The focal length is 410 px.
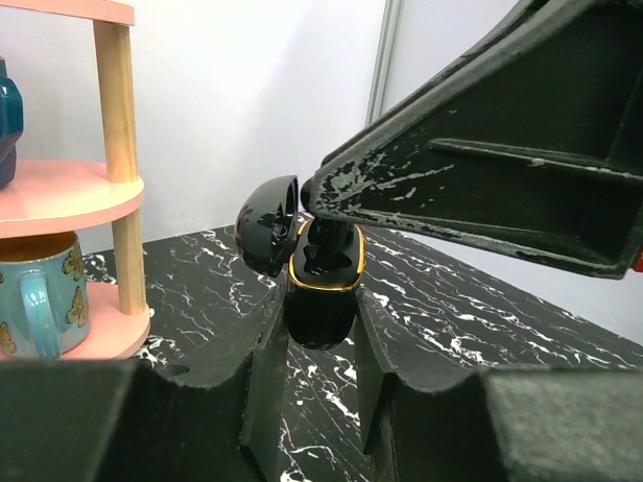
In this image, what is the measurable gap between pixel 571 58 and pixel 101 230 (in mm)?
719

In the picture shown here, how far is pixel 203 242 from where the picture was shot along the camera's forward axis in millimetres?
752

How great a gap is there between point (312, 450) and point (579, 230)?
35.6 cm

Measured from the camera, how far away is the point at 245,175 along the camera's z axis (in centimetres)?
82.3

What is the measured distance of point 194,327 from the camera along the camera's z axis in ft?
1.742

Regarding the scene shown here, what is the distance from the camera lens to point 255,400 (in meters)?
0.073

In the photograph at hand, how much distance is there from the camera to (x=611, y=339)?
0.629m

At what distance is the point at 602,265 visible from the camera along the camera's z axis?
0.318 feet

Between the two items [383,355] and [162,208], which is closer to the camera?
[383,355]

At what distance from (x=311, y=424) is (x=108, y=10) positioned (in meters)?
0.413

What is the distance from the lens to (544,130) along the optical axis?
3.85 inches

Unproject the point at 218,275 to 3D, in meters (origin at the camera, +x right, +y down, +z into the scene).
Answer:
(-0.165, 0.056, 0.656)

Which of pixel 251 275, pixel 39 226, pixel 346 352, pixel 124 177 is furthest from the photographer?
pixel 251 275

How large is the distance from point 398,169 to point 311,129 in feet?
2.679

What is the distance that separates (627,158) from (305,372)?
435 millimetres

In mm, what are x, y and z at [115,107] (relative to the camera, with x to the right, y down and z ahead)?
(-201, -130, 396)

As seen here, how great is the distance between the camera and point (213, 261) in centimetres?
69.6

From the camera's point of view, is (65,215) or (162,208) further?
(162,208)

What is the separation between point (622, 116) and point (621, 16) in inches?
0.85

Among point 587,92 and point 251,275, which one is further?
point 251,275

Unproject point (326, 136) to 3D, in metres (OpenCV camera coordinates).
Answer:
(0.011, -0.238, 0.928)

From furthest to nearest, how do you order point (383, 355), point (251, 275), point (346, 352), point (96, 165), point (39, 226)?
point (251, 275)
point (346, 352)
point (96, 165)
point (39, 226)
point (383, 355)

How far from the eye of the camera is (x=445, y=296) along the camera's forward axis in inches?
26.94
